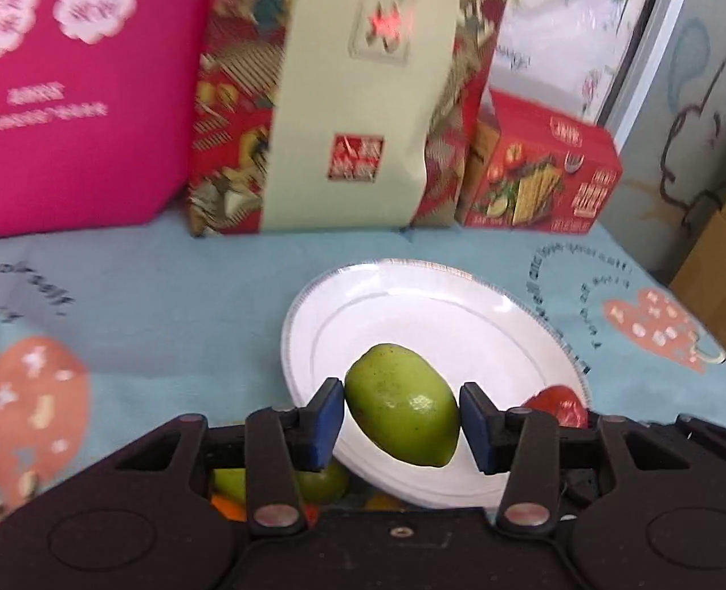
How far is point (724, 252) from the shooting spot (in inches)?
32.02

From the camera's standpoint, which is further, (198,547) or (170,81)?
(170,81)

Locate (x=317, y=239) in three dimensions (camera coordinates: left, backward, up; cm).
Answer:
(4.0, -36.8, 4.8)

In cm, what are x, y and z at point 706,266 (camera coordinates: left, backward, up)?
(-92.2, -86.8, 7.5)

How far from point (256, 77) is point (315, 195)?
0.359 ft

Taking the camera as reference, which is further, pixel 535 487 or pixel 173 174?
pixel 173 174

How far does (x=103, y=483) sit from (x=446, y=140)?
0.376 m

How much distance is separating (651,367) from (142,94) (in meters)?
0.505

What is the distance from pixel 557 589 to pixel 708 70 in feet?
3.413

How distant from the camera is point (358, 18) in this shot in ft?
0.817

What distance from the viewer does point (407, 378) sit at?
0.450 feet

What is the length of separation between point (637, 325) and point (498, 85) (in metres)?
0.360

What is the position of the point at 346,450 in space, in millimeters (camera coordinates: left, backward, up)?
(9, -201, -77)

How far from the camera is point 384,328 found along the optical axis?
298mm

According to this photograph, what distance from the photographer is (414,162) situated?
34.5 centimetres

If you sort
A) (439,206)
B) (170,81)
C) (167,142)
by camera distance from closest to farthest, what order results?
(170,81) < (167,142) < (439,206)

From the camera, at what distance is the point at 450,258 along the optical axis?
39.2cm

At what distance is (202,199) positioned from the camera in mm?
314

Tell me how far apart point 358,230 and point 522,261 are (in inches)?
6.93

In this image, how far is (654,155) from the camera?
711 millimetres

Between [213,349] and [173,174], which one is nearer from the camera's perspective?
[213,349]

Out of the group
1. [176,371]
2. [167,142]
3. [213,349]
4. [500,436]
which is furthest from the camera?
[167,142]

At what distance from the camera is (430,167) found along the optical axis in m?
0.363
